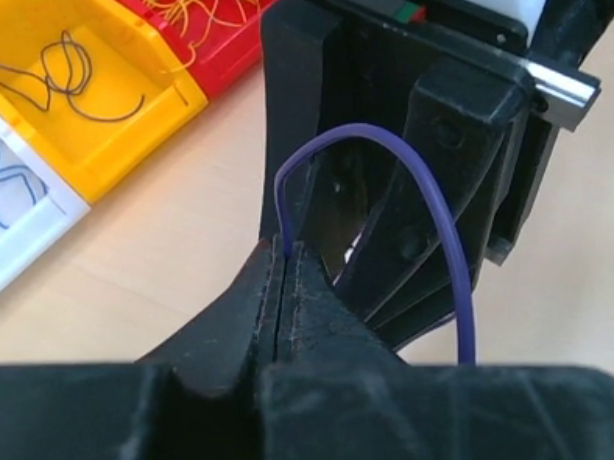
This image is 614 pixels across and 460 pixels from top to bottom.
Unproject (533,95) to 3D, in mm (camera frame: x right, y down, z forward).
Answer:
(51, -30, 134)

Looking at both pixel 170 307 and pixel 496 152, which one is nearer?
pixel 496 152

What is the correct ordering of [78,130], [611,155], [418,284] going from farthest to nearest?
[78,130], [611,155], [418,284]

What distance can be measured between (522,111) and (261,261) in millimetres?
66

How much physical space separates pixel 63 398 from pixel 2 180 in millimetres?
510

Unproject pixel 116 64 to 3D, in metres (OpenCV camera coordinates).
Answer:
(-0.166, -0.144, 0.523)

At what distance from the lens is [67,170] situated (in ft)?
1.415

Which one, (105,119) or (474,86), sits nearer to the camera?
(474,86)

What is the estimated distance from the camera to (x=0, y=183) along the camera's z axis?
48.7cm

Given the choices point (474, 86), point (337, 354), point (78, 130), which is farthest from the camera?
point (78, 130)

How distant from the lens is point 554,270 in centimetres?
43.1

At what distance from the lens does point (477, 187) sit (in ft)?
0.457

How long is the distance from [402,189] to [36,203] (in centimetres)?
40.3

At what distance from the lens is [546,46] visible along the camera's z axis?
0.483 ft

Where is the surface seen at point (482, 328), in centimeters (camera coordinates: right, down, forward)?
(12.0, 6.7, 42.1)

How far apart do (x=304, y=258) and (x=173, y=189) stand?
369 millimetres

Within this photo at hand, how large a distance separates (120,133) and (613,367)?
37.8 cm

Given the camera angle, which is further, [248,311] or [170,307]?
[170,307]

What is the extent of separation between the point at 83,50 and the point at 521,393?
22.26 inches

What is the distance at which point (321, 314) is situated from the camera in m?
0.097

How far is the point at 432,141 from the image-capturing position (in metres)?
0.136

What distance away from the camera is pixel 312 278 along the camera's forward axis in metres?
0.115

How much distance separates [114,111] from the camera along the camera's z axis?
50.5 centimetres
